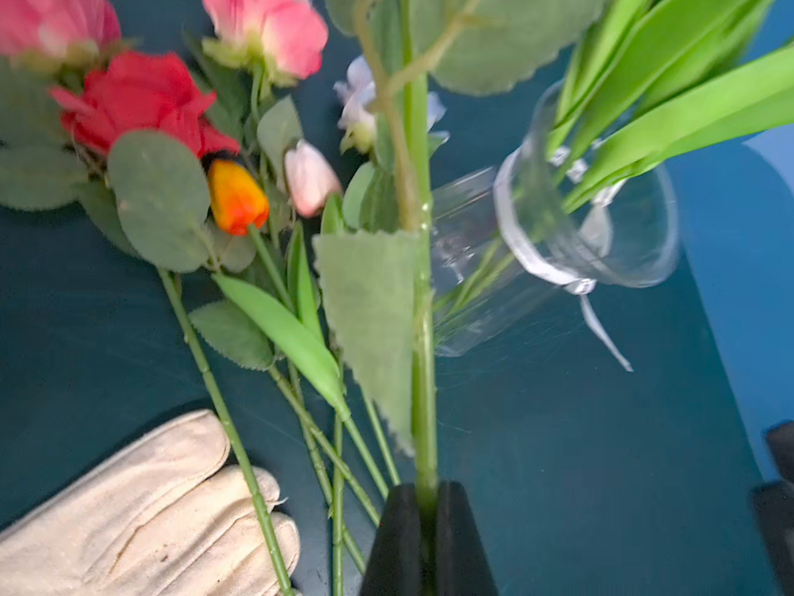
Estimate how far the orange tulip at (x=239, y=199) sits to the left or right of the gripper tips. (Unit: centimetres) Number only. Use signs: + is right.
-11.2
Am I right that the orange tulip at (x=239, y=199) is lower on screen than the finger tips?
no
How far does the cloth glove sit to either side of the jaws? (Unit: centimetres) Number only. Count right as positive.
-14.0
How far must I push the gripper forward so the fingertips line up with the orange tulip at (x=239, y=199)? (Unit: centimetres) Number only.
16.0
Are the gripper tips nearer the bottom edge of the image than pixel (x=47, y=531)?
no
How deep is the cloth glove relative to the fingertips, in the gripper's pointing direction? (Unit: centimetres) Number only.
6.3
